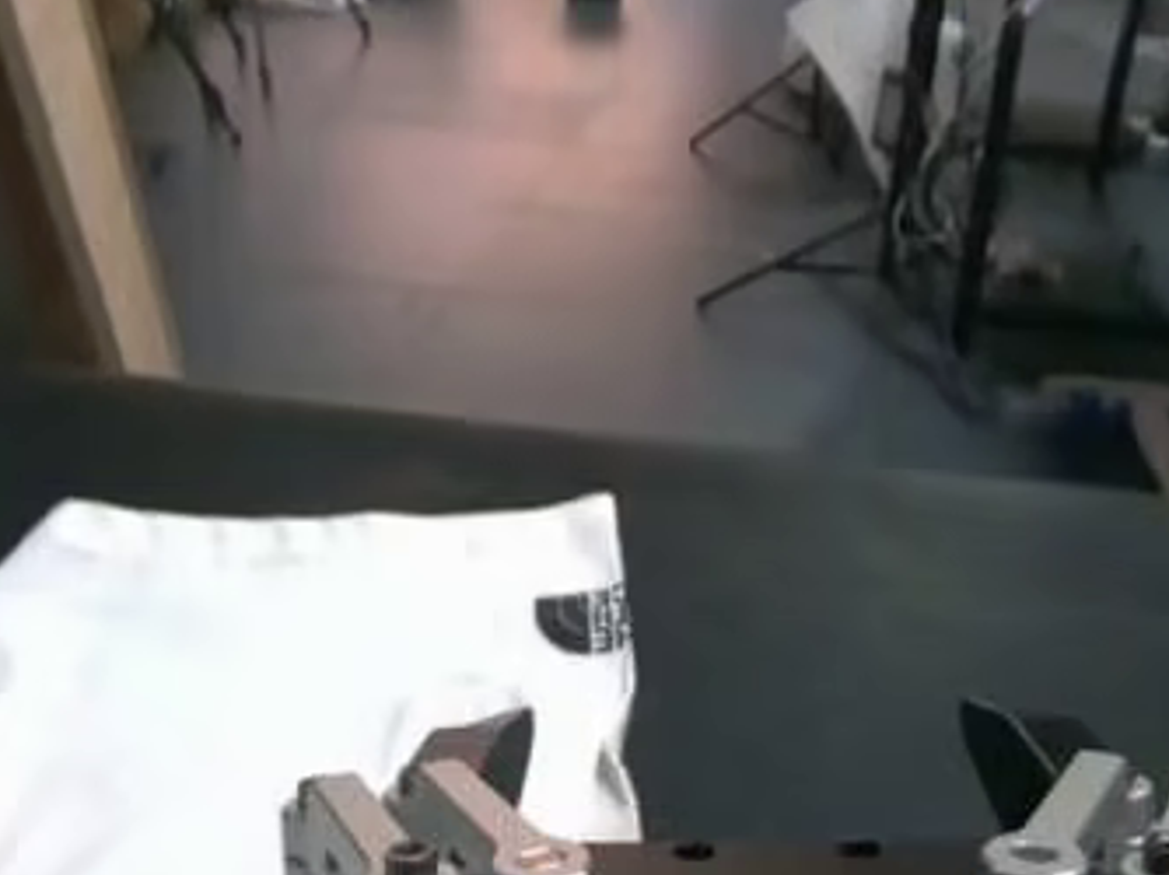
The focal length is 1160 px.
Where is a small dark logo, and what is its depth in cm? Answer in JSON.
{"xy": [586, 628], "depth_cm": 33.1}
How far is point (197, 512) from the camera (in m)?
0.368
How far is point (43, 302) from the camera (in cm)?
110.8
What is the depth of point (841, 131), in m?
3.287
